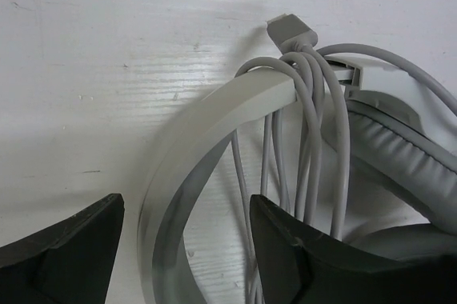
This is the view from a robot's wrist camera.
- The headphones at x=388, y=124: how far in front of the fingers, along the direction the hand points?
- About 30 mm along the axis.
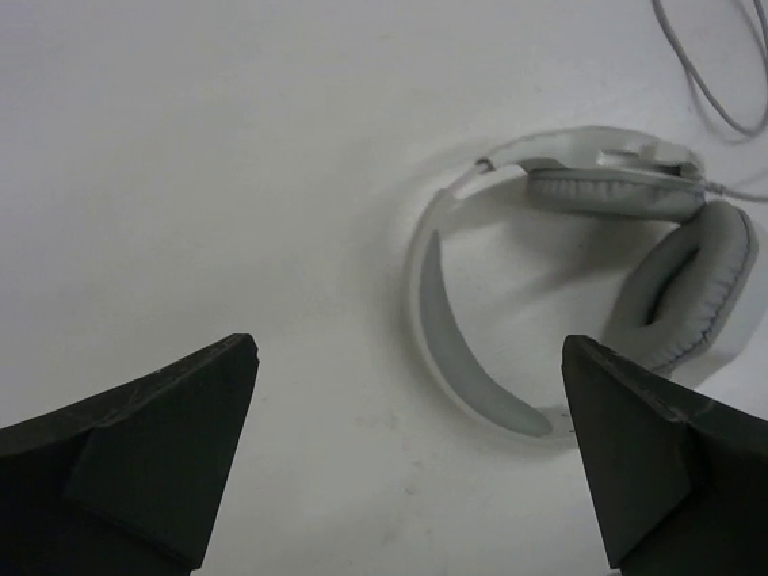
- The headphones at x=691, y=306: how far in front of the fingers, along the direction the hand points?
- About 92 mm along the axis.
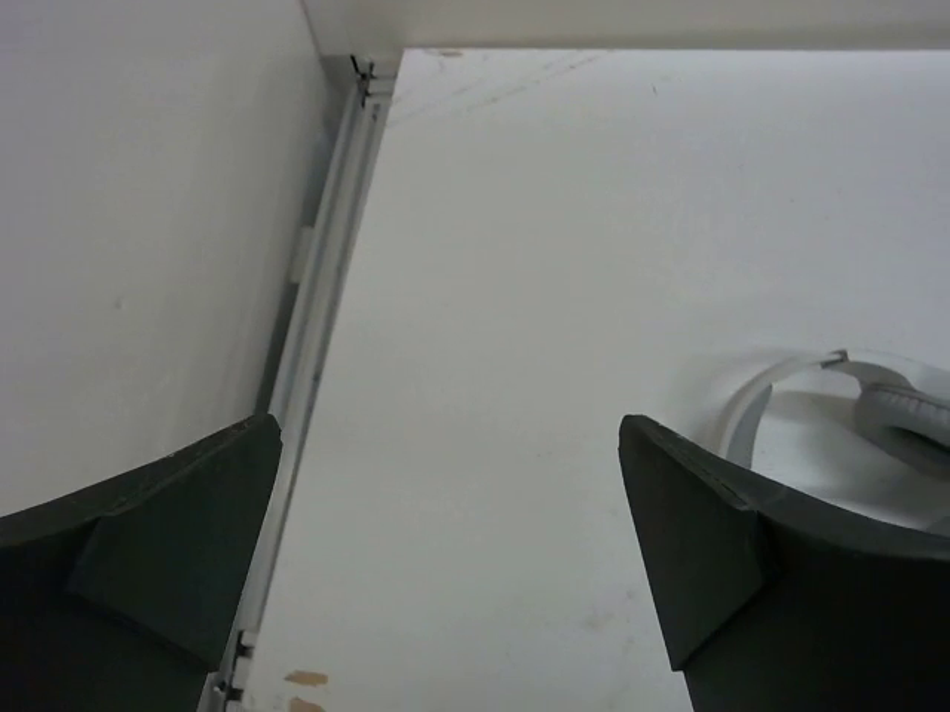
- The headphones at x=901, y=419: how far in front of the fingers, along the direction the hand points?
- About 135 mm along the axis.
